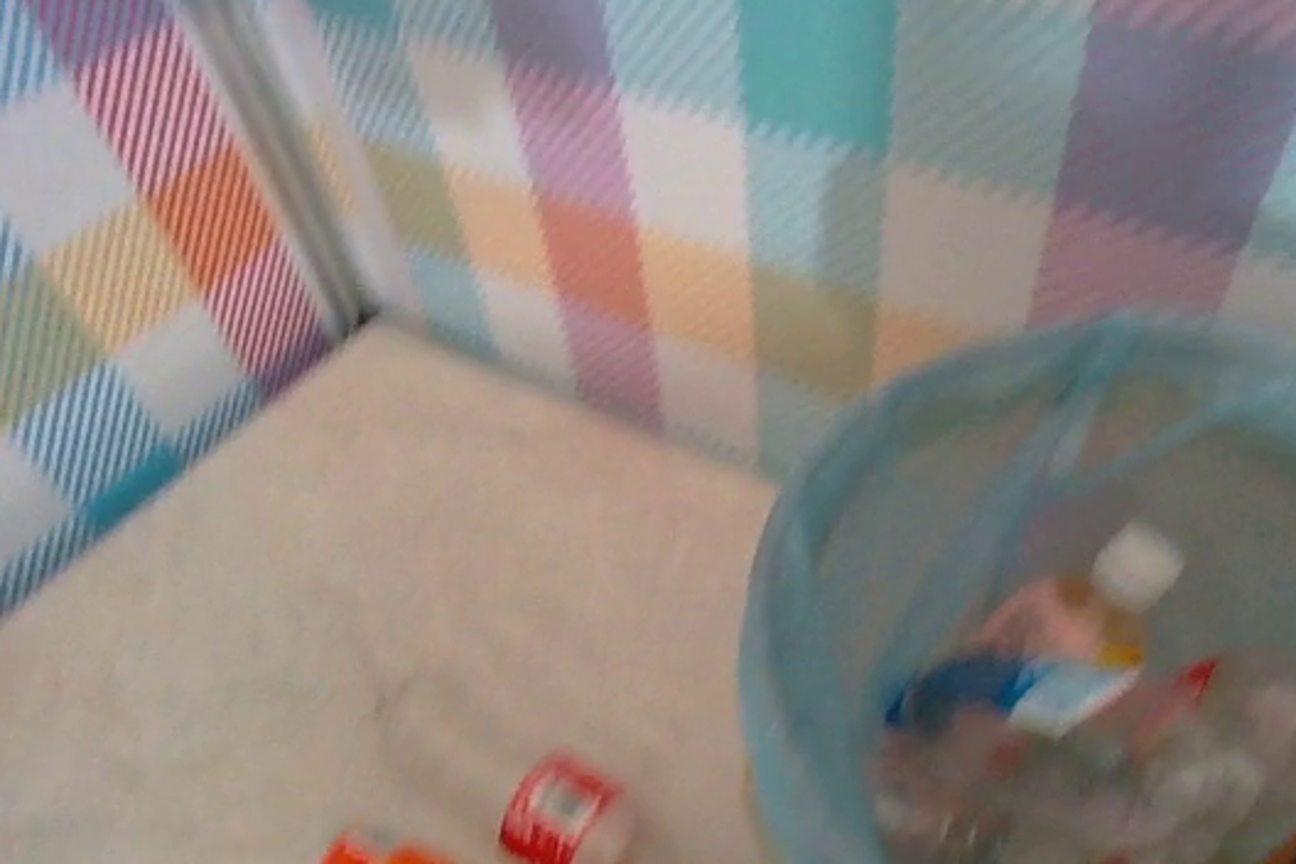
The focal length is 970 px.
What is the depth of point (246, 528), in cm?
70.8
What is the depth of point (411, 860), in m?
0.487
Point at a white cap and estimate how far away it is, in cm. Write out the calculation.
Location: (1140, 560)
Opposite edges: (1106, 598), (1167, 537)
Size in pixels = √((1167 - 1106)² + (598 - 537)²) = 86 px
Real size ≈ 3.6 cm
Distance = focal length · real size / size in pixels = 970 · 3.6 / 86 = 40.6 cm
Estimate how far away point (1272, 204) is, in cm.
40.6
